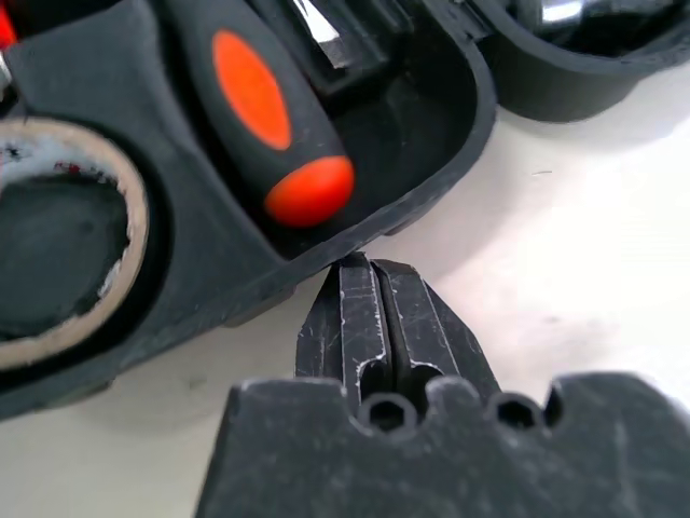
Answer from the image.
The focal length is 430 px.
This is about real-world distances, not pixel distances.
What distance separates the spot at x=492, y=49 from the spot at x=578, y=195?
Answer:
~1.9 in.
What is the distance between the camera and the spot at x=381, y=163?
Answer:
~4.9 in.
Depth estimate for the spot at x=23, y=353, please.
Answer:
~3.2 in.
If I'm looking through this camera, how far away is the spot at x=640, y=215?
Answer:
~4.9 in.
